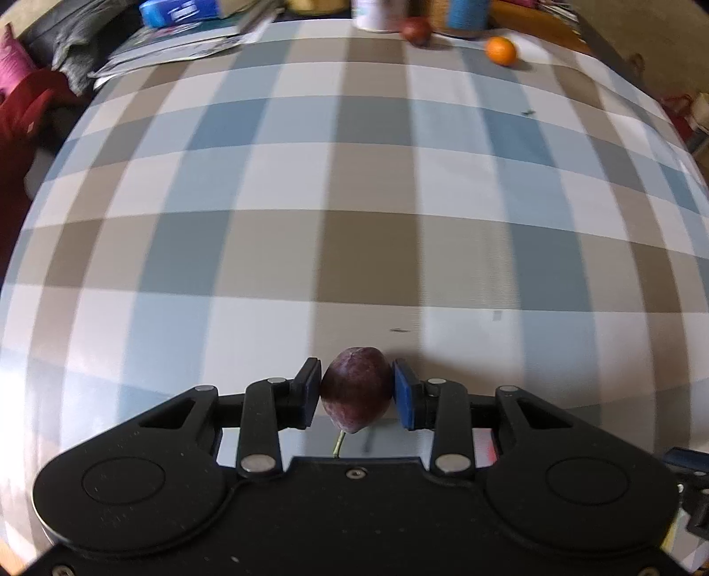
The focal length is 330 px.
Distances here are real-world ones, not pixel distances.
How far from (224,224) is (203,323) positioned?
0.231ft

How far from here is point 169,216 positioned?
216 mm

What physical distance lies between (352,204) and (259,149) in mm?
93

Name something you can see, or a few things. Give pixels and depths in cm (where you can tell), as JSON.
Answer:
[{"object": "dark garment", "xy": [67, 44]}, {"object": "orange", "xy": [500, 50], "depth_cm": 27.3}, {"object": "dark purple plum", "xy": [357, 397], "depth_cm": 13.4}]

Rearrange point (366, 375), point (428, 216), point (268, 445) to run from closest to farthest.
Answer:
point (268, 445)
point (366, 375)
point (428, 216)

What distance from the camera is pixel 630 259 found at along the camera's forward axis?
205 millimetres

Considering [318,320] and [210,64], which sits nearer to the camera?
[318,320]

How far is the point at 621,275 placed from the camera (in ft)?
0.658

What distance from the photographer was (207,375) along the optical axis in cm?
17.7

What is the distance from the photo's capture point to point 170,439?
6.1 centimetres

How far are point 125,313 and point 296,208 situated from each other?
0.466ft

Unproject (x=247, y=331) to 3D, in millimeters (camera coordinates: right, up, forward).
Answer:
(-64, -25, 186)

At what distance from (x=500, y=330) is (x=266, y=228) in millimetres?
162

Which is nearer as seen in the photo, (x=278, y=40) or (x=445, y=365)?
(x=445, y=365)

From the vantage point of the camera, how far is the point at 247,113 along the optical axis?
254 mm

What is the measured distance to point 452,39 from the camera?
30.9 cm

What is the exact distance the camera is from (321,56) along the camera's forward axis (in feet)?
0.944

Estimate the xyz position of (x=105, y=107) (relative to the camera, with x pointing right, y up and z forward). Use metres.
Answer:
(-0.323, 0.232, 0.281)
